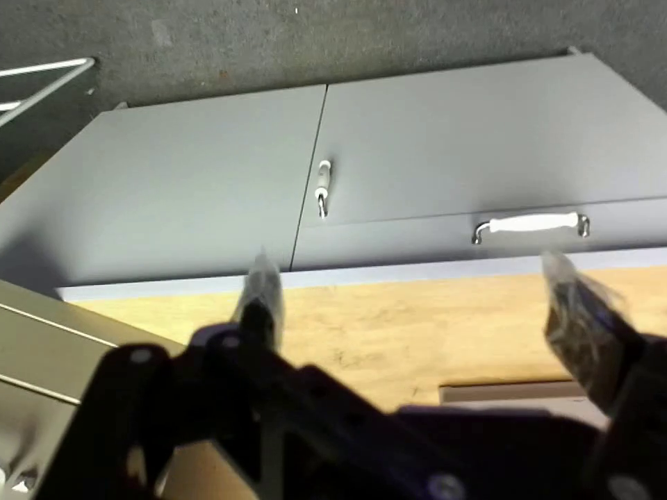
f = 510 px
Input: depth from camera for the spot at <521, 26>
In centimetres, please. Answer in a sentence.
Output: It's roughly 128.0 cm from the lens.
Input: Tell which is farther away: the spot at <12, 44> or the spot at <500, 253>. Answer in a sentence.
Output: The spot at <12, 44> lies farther out.
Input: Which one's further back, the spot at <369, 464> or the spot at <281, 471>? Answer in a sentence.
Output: The spot at <281, 471> is more distant.
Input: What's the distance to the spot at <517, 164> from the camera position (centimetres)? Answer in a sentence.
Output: I'd estimate 81.4 cm.
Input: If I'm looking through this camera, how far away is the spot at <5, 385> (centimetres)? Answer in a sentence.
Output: The camera is 55.8 cm from the spot at <5, 385>.
